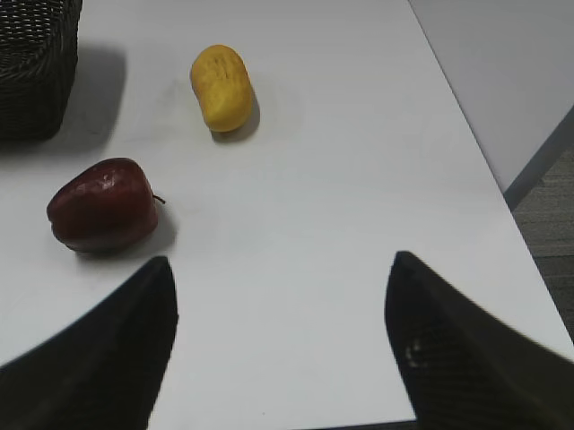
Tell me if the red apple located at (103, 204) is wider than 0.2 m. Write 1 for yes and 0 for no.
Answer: 0
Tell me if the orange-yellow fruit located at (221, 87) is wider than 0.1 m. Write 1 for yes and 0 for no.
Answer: 0
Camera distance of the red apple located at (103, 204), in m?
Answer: About 0.349 m.
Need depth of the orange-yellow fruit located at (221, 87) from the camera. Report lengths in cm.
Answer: The depth is 46.3 cm.
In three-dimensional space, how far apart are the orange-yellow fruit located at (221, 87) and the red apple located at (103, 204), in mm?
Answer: Somewhere around 183 mm.
